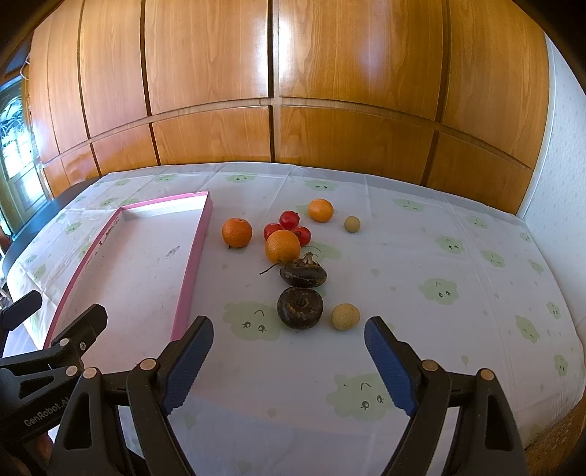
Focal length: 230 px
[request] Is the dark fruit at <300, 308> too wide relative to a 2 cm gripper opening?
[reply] yep
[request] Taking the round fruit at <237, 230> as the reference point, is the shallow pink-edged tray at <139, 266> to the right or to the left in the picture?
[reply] left
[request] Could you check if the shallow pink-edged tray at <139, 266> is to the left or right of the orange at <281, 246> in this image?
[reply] left
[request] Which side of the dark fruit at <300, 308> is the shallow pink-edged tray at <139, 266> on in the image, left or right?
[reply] left
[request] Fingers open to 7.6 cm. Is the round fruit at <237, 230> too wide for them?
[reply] nope
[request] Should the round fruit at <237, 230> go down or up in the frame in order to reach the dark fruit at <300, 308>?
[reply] down
